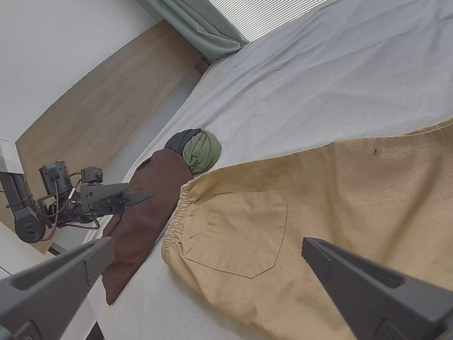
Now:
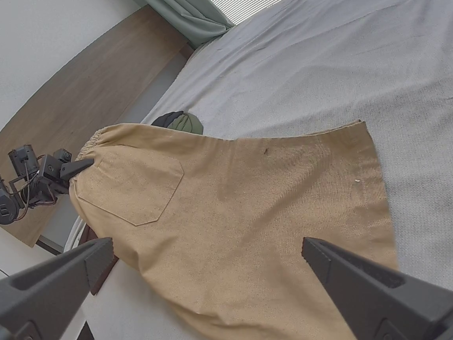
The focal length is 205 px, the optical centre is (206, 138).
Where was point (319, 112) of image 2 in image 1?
[335, 140]
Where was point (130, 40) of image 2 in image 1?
[147, 54]
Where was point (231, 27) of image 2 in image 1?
[245, 44]
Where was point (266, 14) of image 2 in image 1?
[281, 32]
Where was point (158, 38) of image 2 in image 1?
[174, 53]
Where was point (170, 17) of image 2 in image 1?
[186, 32]
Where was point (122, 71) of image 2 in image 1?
[138, 85]
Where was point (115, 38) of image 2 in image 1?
[132, 52]
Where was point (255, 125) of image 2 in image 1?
[273, 149]
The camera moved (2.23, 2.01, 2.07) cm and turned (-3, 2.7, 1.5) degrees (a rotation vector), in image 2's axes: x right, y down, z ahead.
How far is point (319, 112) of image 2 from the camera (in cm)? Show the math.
Same point in image 1: (335, 140)
Lens distortion: too large to triangulate
Depth by eye: about 27.8 cm
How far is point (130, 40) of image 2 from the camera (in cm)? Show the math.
Same point in image 1: (147, 54)
Lens distortion: too large to triangulate
Depth by eye: about 111.0 cm
